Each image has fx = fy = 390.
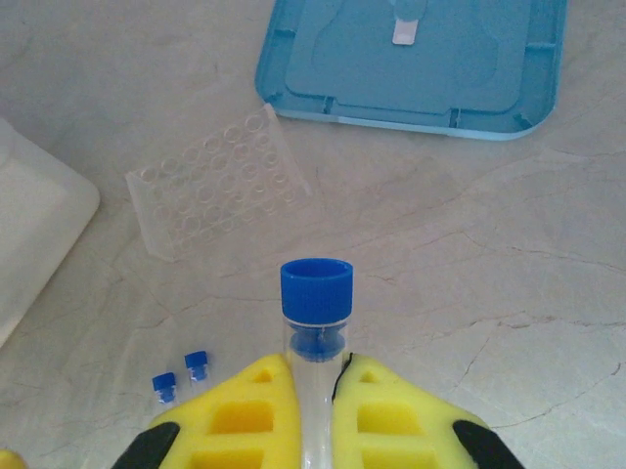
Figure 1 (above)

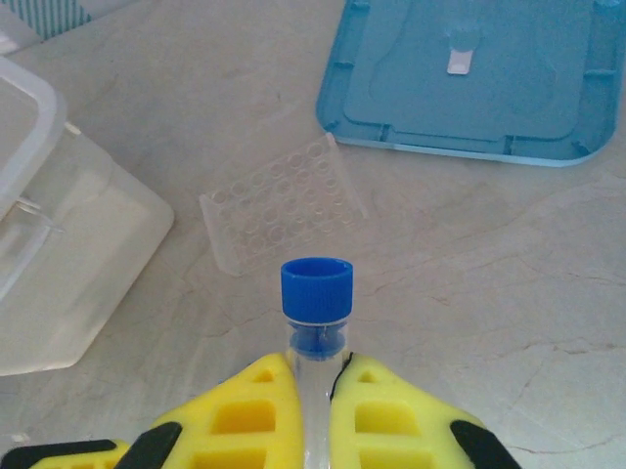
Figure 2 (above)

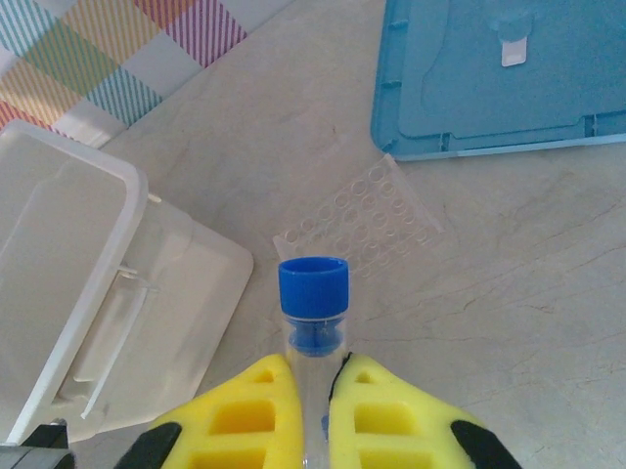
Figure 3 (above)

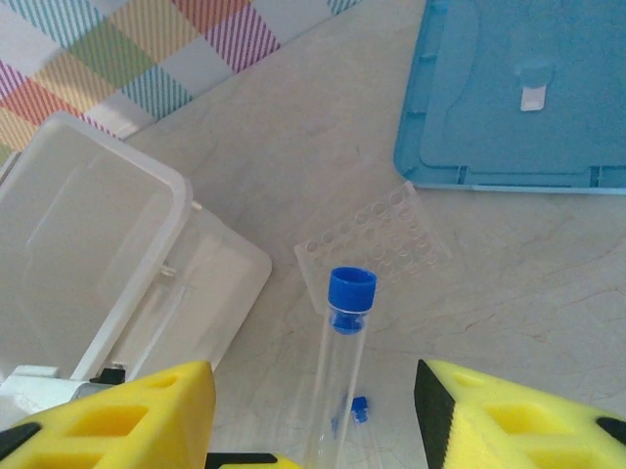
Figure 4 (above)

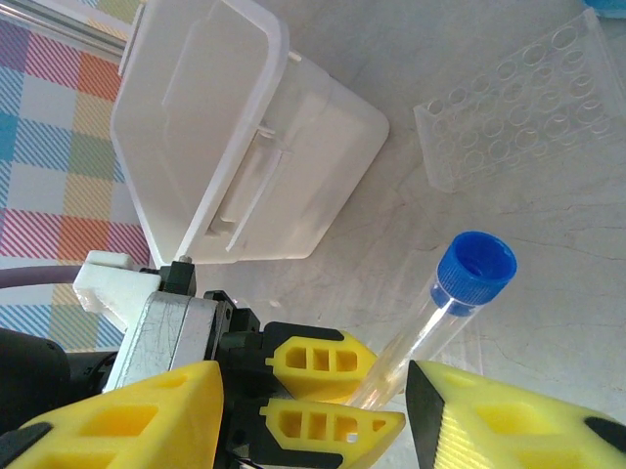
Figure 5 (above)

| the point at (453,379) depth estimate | 7.9cm. |
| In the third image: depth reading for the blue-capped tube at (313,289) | 7.7cm. |
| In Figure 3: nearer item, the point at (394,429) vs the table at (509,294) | The point at (394,429). |
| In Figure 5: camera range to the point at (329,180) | 37.6cm. |
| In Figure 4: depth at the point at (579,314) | 29.0cm. |
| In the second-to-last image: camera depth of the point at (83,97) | 61.7cm. |
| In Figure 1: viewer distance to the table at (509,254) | 27.7cm. |
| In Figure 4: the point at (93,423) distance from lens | 6.9cm. |
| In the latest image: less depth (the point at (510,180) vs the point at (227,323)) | The point at (227,323). |
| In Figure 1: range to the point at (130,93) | 38.0cm. |
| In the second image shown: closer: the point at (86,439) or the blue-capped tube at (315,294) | The blue-capped tube at (315,294). |
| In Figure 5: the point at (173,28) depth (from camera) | 48.2cm. |
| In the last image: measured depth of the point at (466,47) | 34.0cm. |
